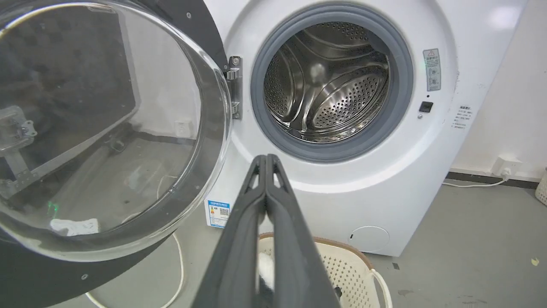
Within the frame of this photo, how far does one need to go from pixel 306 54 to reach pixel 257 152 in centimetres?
43.4

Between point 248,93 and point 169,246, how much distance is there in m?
0.526

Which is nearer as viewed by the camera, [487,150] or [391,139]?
[391,139]

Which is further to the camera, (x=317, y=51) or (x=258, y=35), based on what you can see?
(x=317, y=51)

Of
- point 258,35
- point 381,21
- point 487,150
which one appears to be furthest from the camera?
point 487,150

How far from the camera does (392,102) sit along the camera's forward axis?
44.0 cm

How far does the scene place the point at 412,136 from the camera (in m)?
0.458

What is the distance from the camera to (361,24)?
37.4 cm

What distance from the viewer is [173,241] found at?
25.75 inches

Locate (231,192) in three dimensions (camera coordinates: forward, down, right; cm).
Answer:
(59.0, 12.3, -11.4)

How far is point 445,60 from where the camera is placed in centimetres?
38.1

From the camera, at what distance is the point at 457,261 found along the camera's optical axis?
2.109 ft

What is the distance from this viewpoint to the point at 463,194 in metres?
0.940

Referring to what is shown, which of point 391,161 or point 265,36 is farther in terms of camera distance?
point 391,161

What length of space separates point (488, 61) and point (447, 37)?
0.284ft

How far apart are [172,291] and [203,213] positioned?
26.7 centimetres

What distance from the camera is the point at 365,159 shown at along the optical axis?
0.502 metres

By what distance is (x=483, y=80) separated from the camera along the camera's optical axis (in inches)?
14.54

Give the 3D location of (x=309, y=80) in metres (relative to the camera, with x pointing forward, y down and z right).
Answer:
(0.790, -0.257, 0.140)

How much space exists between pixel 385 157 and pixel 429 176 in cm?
10.8

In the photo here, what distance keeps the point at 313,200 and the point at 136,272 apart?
0.527m

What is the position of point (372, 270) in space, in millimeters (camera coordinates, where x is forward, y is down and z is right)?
(443, 262, 217)

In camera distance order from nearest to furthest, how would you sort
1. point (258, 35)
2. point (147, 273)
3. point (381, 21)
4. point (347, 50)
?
point (381, 21), point (258, 35), point (147, 273), point (347, 50)
